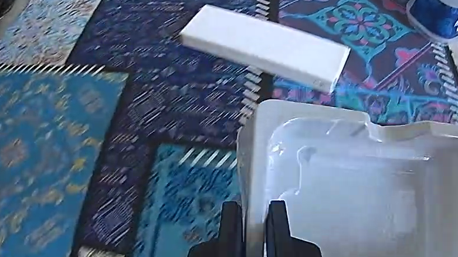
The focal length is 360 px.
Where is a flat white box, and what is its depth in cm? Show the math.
Location: (264, 47)
Opposite edges: (187, 23), (343, 71)
Apparent size = sqrt((343 - 187)^2 + (71 - 23)^2) = 163 px
Real size ≈ 15.6 cm
Distance = focal length * real size / apparent size = 360 * 15.6 / 163 = 34.5 cm
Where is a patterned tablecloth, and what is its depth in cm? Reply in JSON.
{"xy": [20, 148], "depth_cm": 27.9}
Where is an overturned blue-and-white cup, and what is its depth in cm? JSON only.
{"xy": [440, 6], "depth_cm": 33.1}
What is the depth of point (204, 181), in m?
0.269
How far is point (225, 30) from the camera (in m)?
0.337
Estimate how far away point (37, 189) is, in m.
0.259
